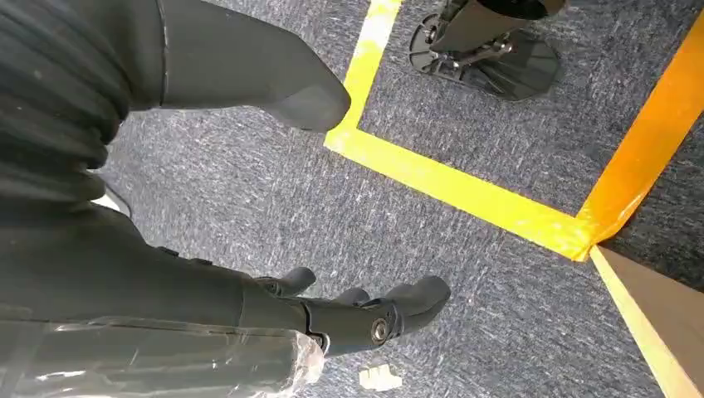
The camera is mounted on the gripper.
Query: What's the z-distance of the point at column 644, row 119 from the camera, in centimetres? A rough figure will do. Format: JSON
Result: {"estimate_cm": 48}
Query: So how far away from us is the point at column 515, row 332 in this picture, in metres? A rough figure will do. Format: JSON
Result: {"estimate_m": 0.58}
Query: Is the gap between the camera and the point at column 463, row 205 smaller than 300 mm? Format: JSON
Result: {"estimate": false}
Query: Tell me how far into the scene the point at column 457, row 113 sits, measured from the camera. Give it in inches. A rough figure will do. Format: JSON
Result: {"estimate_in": 24}
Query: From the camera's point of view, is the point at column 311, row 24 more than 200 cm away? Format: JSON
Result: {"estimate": false}
